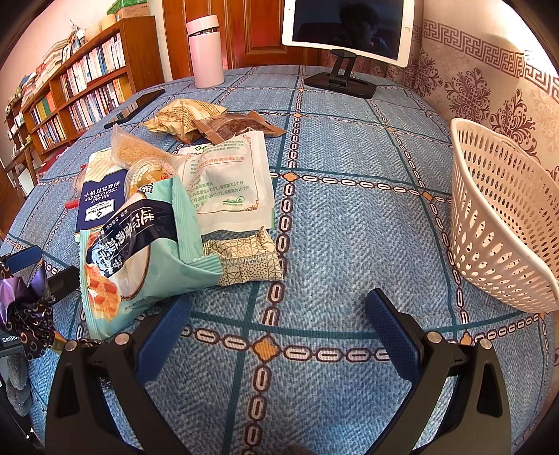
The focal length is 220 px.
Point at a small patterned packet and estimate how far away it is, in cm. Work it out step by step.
Position in the image: (244, 258)
Edges: (237, 238), (248, 281)
Apparent span = √((248 − 237)² + (281 − 238)²) = 44 px
True span ≈ 2.3 cm
Distance = focal length × true span / apparent span = 220 × 2.3 / 44 = 11.5 cm
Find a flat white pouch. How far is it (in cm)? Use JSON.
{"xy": [230, 178], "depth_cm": 14.2}
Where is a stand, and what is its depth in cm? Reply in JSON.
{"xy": [340, 83], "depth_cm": 32.1}
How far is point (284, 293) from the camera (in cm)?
11.2
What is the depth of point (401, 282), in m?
0.112
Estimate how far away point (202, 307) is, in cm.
10.7
